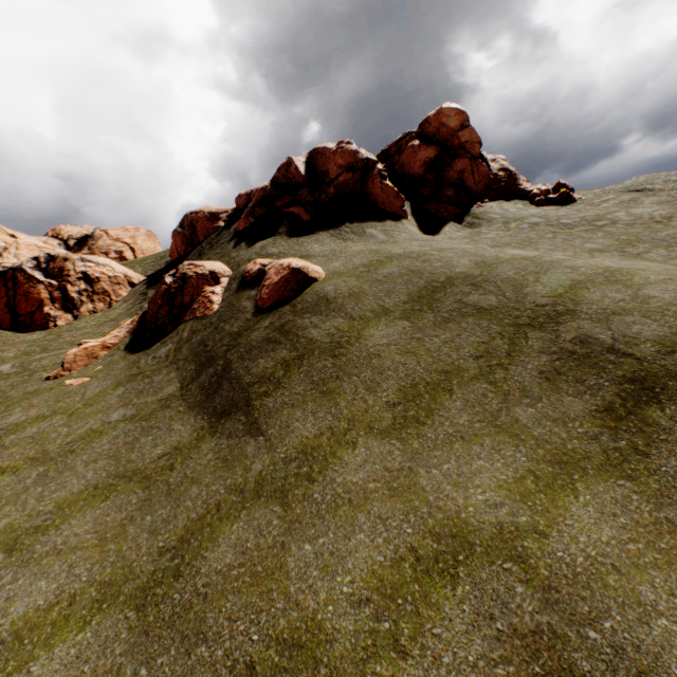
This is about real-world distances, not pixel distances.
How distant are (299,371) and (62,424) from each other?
31.5 feet

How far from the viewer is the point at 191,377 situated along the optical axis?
12.7 meters

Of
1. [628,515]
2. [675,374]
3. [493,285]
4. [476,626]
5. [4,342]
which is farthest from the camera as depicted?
[4,342]

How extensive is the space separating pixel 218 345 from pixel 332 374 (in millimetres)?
5701

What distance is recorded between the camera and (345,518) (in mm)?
6629

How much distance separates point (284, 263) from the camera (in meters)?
14.8

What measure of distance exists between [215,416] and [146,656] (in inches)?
221

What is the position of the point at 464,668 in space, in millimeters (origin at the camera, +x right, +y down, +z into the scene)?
(1746, 4552, 4676)

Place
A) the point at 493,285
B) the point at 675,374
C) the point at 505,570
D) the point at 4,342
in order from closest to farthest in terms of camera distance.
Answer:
the point at 505,570 → the point at 675,374 → the point at 493,285 → the point at 4,342

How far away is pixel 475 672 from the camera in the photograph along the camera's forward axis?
4629 mm

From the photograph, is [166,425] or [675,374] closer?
[675,374]

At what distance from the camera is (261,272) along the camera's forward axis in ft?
52.9

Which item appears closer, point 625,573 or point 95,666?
point 625,573

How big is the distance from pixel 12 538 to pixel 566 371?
14.4m

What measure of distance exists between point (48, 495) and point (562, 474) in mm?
12868

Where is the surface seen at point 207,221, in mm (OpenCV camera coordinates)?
(-11138, -9966, 28859)

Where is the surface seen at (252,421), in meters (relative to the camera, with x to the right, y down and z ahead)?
(-2.40, 2.31, 9.42)

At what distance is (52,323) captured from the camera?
80.5 feet

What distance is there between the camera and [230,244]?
22.1 meters

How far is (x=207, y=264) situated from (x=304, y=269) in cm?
745

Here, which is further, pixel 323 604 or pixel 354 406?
pixel 354 406

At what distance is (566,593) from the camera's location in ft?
16.7

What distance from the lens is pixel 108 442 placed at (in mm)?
10906
